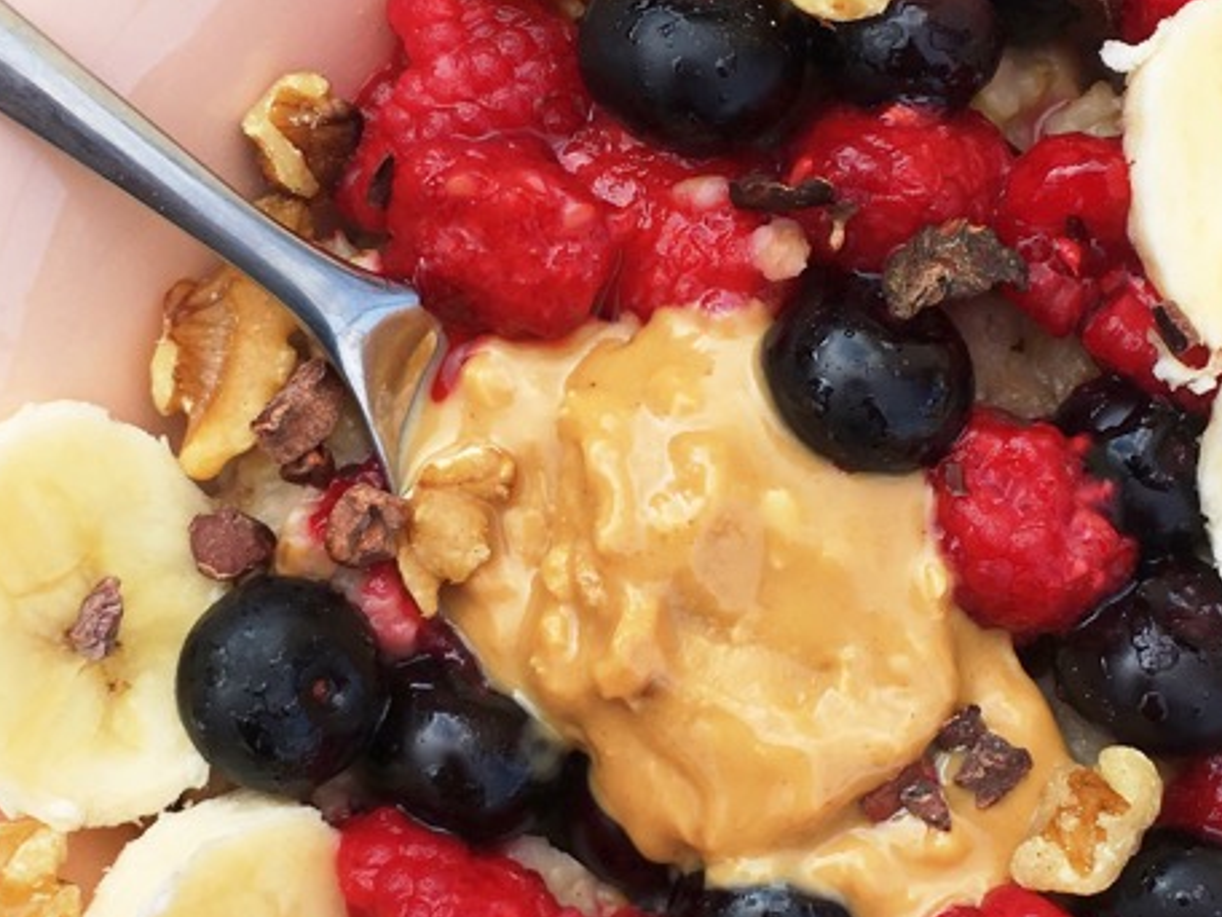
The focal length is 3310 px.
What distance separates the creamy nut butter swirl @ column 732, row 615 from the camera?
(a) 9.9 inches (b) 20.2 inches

(a) 9.9 inches

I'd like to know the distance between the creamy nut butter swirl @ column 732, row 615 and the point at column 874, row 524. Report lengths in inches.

0.5 inches

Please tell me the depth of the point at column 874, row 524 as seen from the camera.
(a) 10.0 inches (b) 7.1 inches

(a) 10.0 inches

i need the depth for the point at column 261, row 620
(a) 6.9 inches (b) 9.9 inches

(b) 9.9 inches

